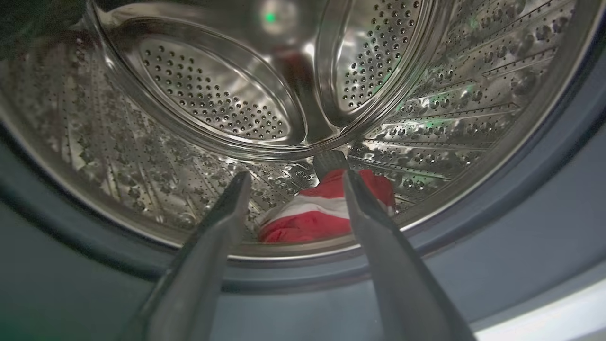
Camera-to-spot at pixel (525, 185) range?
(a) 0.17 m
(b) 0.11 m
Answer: a
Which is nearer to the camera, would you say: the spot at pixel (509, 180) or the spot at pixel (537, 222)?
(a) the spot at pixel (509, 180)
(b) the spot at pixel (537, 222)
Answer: b
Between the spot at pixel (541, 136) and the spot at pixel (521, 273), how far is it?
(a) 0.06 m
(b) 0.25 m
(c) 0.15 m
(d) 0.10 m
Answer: d
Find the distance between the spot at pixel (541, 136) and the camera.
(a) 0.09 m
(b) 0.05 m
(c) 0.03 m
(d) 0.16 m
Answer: d
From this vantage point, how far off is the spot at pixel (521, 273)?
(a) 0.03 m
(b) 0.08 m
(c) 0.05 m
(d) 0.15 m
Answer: d
